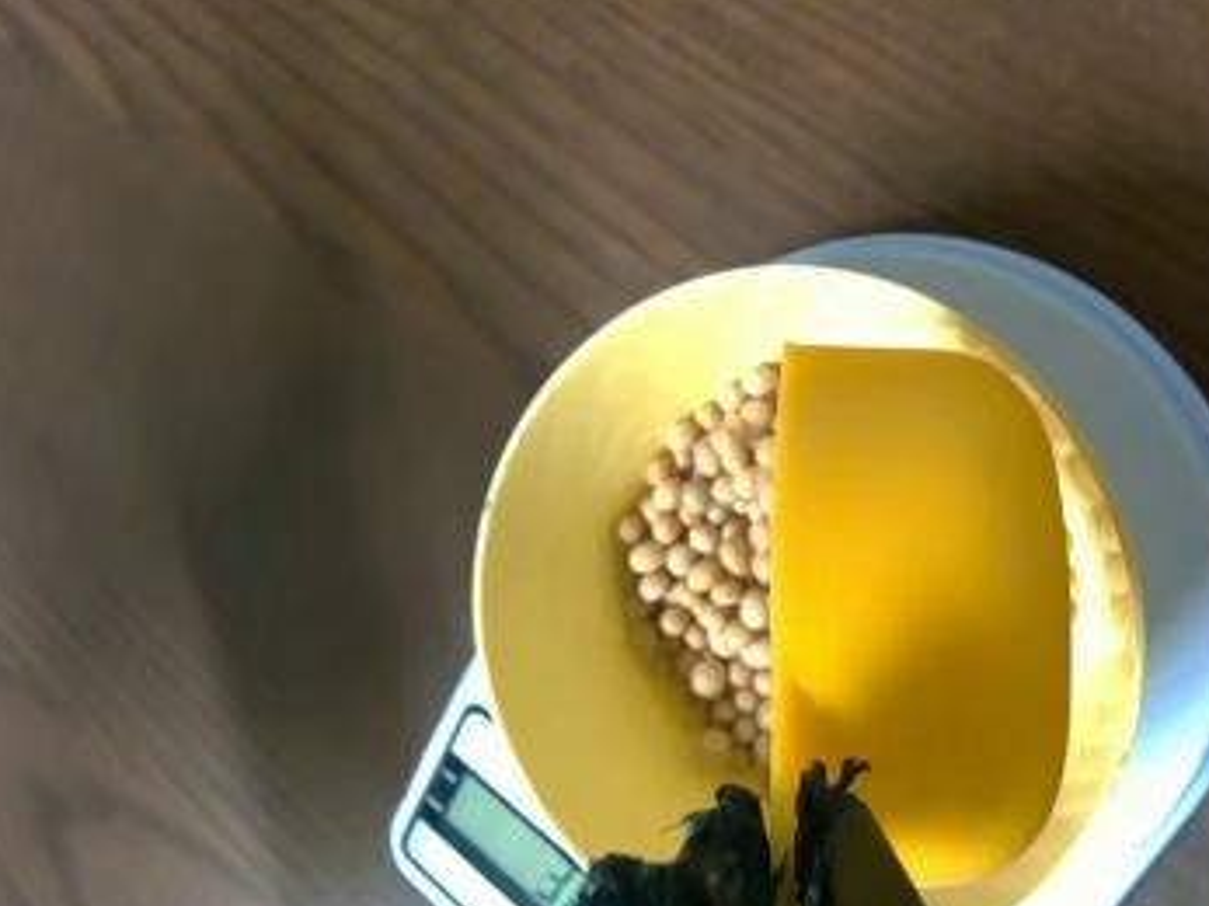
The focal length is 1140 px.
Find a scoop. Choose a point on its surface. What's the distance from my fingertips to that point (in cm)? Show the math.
Where the fingertips would meet: pixel (746, 900), depth ≈ 9.5 cm
Scoop: pixel (918, 493), depth ≈ 11.6 cm
Forward = object depth − fingertip depth = 11.6 − 9.5 = 2.1 cm
Right of the fingertips ≈ 1.8 cm
Down from the fingertips ≈ -3.4 cm
Total distance = √(forward² + right² + down²) = √(2.1² + 1.8² + (-3.4)²) = 4.4 cm
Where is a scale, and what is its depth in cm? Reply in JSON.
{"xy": [475, 845], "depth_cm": 29.3}
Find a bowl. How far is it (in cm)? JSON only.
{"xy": [601, 730], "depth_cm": 22.2}
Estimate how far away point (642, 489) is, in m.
0.23
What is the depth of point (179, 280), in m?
0.34
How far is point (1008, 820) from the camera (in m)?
0.11
